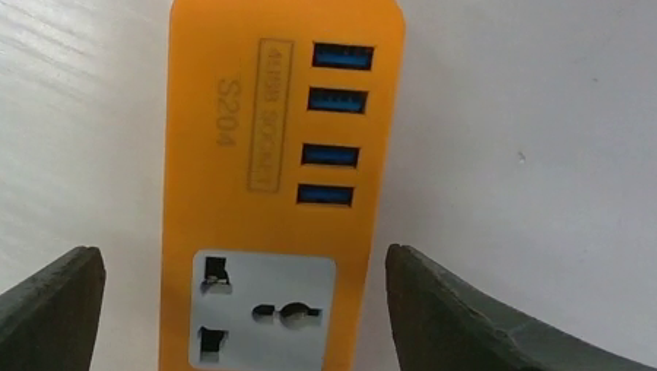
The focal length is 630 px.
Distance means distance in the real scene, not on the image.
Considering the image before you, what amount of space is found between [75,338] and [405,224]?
0.095 m

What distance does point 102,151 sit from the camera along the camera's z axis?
162mm

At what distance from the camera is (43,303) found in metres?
0.103

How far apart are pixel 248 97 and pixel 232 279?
0.143 ft

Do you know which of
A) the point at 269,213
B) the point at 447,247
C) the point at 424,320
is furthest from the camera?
the point at 447,247

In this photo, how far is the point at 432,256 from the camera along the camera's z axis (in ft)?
0.610

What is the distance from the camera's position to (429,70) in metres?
0.166

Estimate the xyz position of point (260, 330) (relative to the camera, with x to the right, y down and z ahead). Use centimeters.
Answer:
(-1.7, 3.5, 15.3)

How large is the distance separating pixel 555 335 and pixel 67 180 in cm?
12.5

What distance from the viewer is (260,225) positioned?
0.466 feet

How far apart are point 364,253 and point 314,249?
0.46 inches

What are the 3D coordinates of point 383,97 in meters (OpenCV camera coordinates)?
(0.011, -0.019, 0.136)

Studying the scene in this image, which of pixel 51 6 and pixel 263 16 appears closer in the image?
pixel 263 16

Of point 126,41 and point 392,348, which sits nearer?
point 126,41

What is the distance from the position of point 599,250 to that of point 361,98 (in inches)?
3.82

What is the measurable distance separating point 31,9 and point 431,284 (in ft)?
0.371

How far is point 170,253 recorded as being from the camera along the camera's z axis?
0.142 metres

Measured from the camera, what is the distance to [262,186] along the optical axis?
13.9cm

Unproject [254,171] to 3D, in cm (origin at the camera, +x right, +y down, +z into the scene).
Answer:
(-1.6, -0.3, 13.7)

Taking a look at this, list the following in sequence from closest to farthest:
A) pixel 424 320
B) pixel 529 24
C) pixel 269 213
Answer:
pixel 424 320
pixel 269 213
pixel 529 24

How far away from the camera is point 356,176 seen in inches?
5.57

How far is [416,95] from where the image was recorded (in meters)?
0.168

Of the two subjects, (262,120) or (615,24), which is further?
(615,24)
